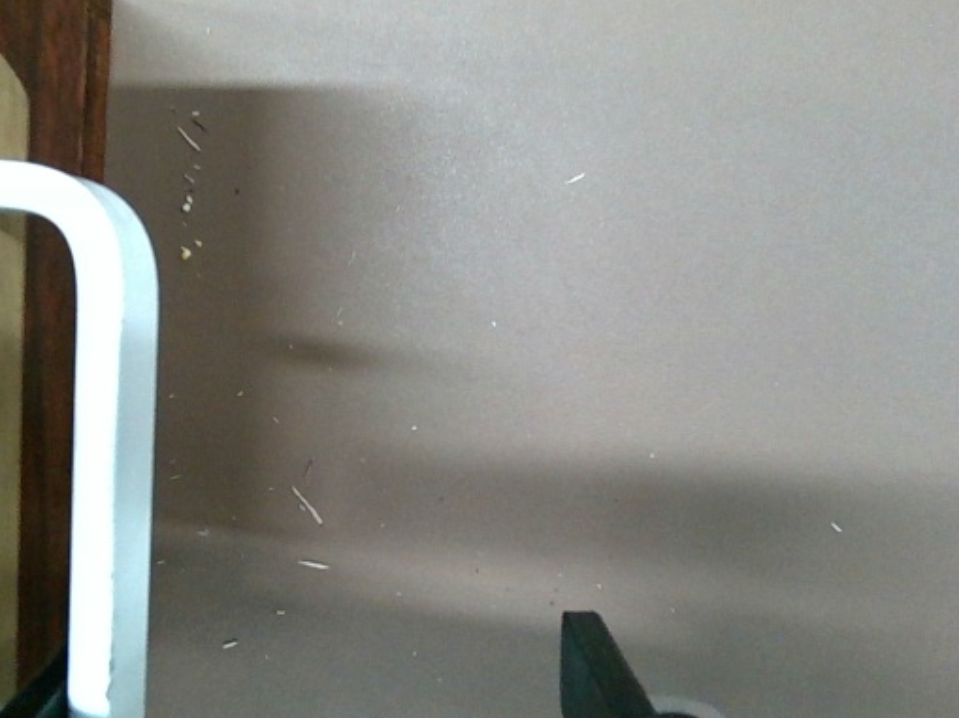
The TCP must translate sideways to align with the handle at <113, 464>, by 0.03 meters to the left.
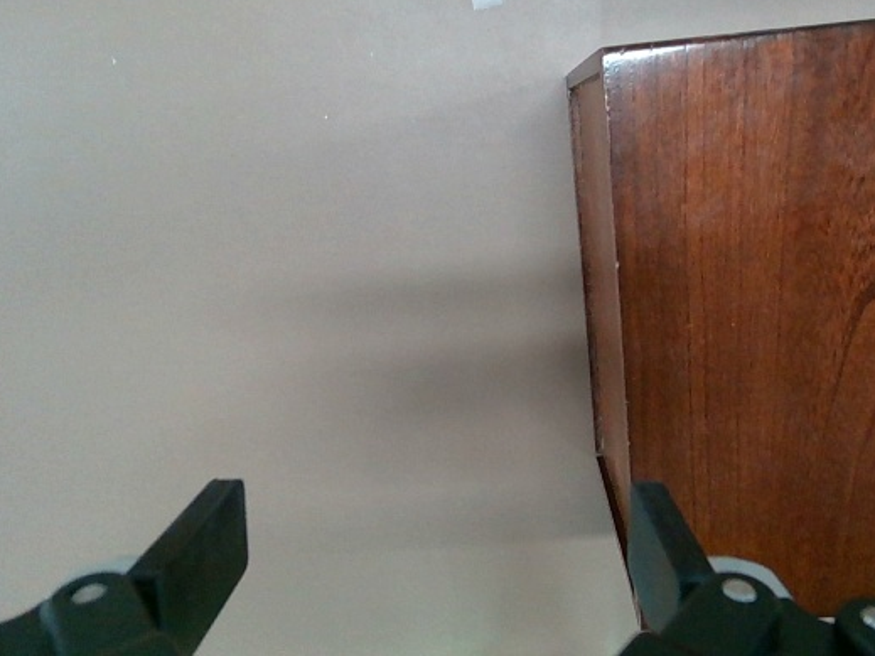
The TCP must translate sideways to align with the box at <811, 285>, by 0.19 meters to the right.
